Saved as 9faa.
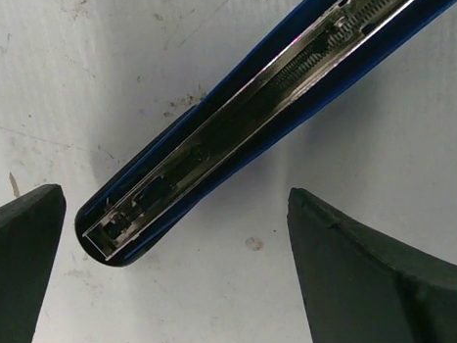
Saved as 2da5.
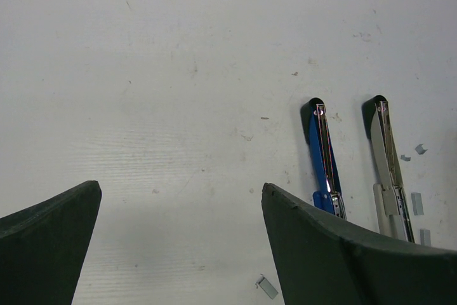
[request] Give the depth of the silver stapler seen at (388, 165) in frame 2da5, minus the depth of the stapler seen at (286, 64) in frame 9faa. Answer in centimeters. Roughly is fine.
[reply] 30 centimetres
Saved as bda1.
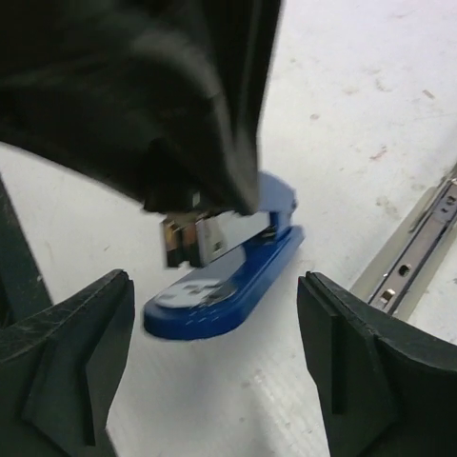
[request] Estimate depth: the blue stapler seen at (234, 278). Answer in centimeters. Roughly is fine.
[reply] Roughly 16 centimetres
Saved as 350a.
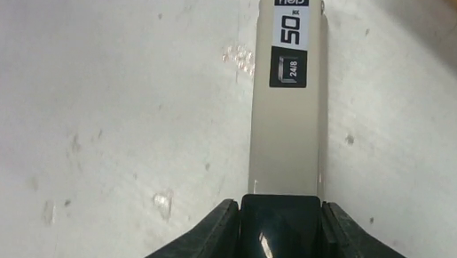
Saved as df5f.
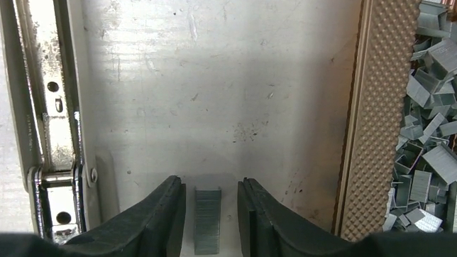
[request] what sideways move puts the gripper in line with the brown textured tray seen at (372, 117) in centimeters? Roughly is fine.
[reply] Right 6 centimetres
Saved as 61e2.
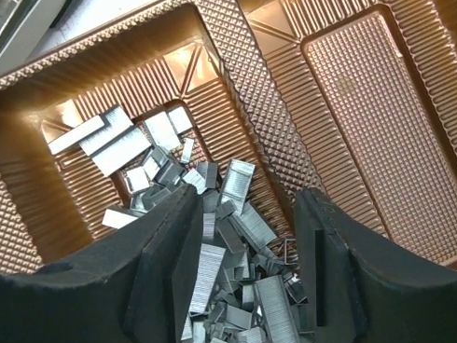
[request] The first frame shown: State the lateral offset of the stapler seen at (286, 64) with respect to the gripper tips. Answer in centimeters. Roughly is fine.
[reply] Right 3 centimetres
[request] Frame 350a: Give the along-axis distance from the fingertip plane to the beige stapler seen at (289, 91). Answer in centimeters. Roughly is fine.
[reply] Roughly 3 centimetres
